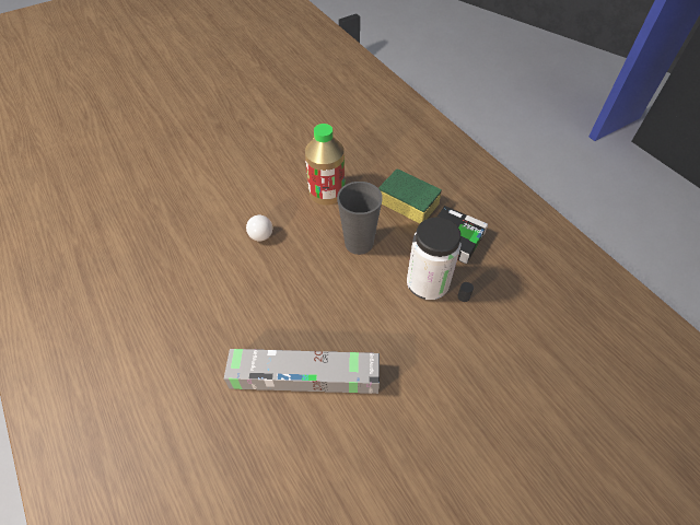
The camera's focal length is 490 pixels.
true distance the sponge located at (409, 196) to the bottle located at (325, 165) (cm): 15
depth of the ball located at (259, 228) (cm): 78
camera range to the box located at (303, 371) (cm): 64
